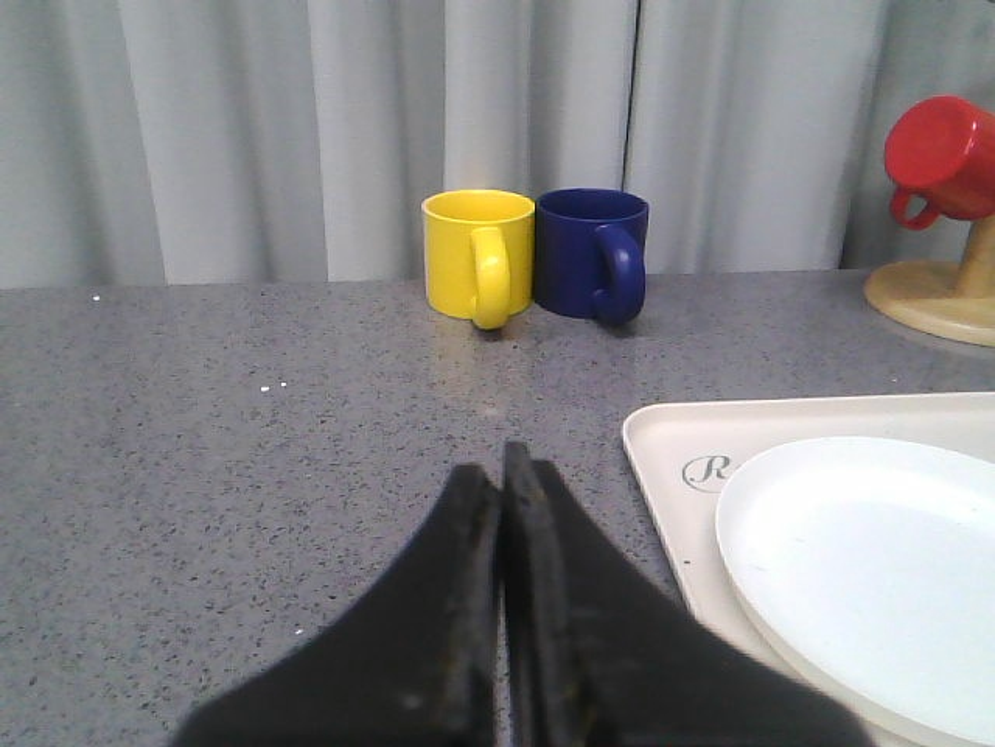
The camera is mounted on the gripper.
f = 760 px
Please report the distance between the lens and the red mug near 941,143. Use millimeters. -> 511
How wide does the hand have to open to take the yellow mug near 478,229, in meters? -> 0.085
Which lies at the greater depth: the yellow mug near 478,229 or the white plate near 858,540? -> yellow mug
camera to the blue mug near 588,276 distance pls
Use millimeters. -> 585
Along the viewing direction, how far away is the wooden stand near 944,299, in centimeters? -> 61.2
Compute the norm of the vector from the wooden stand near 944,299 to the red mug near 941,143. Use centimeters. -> 15.4
